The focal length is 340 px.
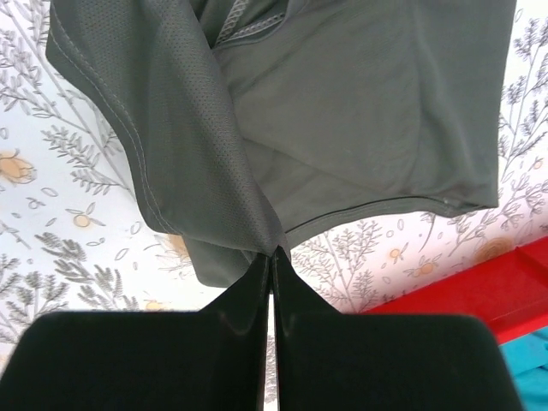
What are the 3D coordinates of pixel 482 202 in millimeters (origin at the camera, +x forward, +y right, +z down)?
(245, 153, -5)

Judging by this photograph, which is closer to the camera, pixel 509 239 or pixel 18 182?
pixel 18 182

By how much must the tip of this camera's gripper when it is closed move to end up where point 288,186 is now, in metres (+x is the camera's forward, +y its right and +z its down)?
(0.082, 0.011, -0.035)

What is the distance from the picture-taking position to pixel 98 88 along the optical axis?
157 millimetres

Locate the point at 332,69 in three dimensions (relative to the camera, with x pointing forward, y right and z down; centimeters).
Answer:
(20.1, 3.5, -8.4)

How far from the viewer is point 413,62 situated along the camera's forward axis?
0.208m

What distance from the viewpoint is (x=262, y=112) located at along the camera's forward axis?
20.6cm

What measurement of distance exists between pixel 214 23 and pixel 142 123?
65mm

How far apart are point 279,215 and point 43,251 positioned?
16.1cm

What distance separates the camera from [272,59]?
19.1 cm

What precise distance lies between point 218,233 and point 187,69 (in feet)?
0.224

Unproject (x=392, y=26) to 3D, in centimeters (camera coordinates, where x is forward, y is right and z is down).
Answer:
(19.5, 6.9, -10.7)

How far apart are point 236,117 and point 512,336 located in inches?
9.65

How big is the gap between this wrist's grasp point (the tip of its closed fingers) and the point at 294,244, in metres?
0.108

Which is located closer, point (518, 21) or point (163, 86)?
point (163, 86)

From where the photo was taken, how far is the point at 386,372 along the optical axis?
3.0 centimetres

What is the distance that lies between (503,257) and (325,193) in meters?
0.195

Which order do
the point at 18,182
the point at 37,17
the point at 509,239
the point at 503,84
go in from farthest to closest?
the point at 509,239 → the point at 503,84 → the point at 18,182 → the point at 37,17

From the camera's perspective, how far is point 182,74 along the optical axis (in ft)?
0.422

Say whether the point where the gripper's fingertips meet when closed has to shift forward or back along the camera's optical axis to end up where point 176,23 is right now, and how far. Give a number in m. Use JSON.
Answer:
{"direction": "back", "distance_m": 0.022}

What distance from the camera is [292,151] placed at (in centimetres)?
22.2

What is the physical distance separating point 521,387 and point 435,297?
0.643 feet

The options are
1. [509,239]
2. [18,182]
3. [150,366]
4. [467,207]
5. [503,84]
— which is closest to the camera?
[150,366]

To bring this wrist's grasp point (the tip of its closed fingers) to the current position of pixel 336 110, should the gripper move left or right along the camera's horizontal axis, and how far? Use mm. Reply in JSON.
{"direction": "right", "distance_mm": 41}

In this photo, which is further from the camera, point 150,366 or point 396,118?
point 396,118

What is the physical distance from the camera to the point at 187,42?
129 mm

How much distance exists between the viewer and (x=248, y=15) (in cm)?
17.6
